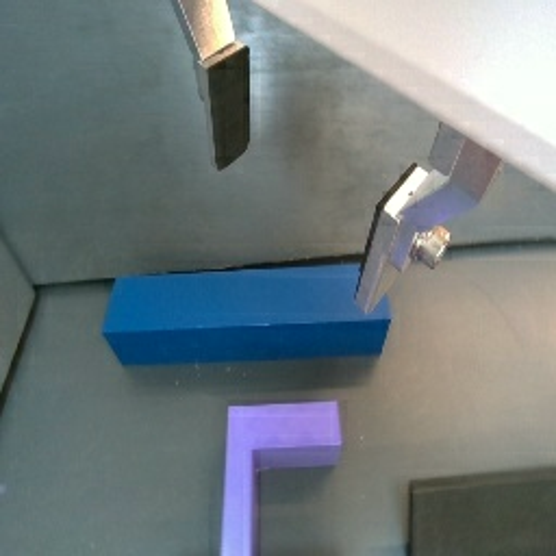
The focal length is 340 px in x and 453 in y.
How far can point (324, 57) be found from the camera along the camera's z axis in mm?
277

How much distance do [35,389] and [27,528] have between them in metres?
0.07

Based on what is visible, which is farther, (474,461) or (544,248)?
(544,248)

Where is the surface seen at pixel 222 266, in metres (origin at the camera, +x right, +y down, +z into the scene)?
(-0.042, -0.009, 0.293)

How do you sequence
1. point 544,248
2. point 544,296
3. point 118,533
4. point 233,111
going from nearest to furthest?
point 233,111
point 118,533
point 544,296
point 544,248

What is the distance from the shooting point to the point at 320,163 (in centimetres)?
28.4

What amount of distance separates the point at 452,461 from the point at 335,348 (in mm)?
92

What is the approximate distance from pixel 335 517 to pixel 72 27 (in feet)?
1.12

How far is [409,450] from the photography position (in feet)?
0.73

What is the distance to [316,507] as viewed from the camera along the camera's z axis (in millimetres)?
209

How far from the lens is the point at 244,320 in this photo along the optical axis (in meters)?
0.23

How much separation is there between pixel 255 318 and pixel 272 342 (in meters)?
0.02

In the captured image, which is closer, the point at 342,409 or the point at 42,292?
the point at 342,409

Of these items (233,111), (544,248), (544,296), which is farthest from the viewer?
(544,248)

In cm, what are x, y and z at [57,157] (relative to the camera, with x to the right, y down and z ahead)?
(-18.2, -7.8, 28.7)

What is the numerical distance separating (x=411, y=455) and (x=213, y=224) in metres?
0.20

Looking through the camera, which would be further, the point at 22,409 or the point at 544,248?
the point at 544,248

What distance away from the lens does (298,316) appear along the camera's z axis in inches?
9.14

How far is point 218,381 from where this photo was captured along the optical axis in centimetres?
25.3

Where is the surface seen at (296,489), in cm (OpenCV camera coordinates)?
(1.6, 10.0, 21.5)

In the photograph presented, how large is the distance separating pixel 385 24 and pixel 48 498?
27.0 cm

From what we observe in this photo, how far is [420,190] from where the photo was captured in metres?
0.11

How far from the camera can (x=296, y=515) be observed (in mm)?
208
